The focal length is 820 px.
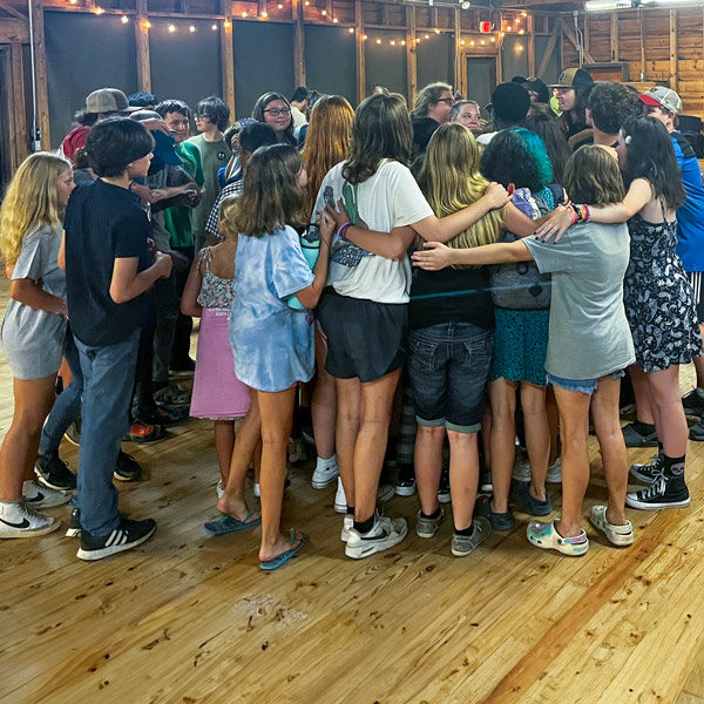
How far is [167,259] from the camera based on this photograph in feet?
9.45

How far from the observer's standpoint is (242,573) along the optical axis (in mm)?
2773

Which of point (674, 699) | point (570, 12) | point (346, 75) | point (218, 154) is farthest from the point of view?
point (570, 12)

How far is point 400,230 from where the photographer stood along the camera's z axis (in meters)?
2.62

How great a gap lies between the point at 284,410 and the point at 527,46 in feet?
41.8

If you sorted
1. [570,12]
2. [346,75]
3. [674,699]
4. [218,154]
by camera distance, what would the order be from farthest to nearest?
[570,12] > [346,75] > [218,154] > [674,699]

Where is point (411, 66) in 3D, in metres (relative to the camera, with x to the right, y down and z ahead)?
(0.88, -4.23, 12.10)

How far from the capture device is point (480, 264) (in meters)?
2.66

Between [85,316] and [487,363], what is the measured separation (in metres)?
1.38

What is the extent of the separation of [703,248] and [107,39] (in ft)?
24.4

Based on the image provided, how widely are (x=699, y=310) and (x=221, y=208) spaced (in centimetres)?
242

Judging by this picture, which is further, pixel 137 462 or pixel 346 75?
pixel 346 75

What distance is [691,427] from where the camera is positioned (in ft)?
13.0

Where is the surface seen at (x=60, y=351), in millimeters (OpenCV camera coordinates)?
(-1096, -2, 3076)

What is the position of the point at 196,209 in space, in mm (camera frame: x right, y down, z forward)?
(-926, -850, 4875)

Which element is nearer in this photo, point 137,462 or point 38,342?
point 38,342

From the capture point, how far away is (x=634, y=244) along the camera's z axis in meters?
3.10

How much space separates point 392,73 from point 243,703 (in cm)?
1104

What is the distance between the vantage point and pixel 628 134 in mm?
3027

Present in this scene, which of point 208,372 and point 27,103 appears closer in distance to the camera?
point 208,372

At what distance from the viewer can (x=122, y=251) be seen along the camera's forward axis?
8.70 ft

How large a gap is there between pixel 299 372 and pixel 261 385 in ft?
0.44

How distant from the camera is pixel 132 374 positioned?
2.89m
